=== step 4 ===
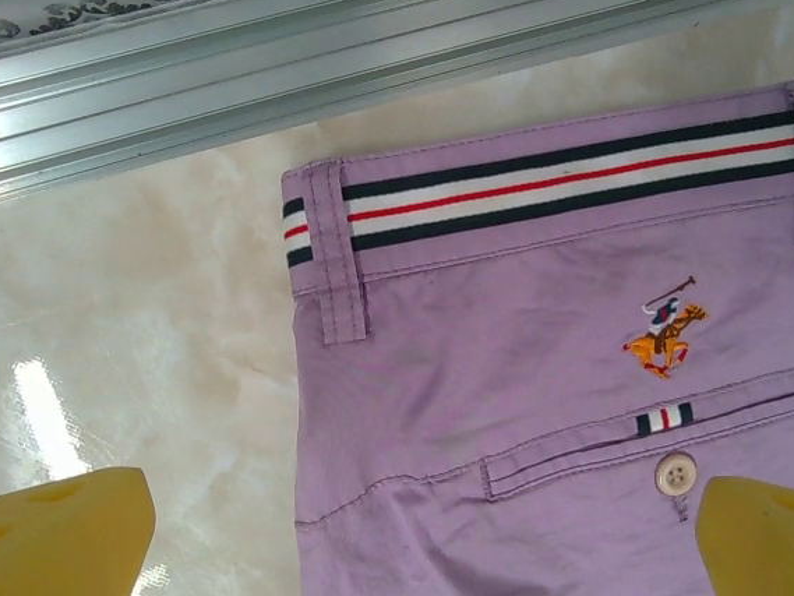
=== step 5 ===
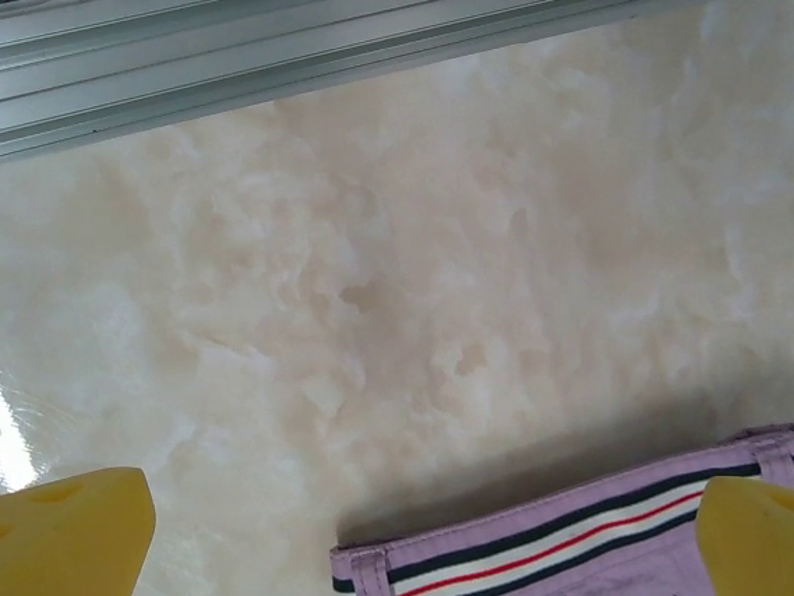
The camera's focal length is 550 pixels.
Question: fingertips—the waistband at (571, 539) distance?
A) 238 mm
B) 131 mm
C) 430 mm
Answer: B

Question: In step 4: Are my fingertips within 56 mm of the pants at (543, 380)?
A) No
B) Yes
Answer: A

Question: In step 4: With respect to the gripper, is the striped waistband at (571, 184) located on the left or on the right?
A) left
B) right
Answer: B

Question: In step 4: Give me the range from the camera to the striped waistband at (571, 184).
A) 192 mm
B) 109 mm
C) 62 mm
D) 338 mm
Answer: A

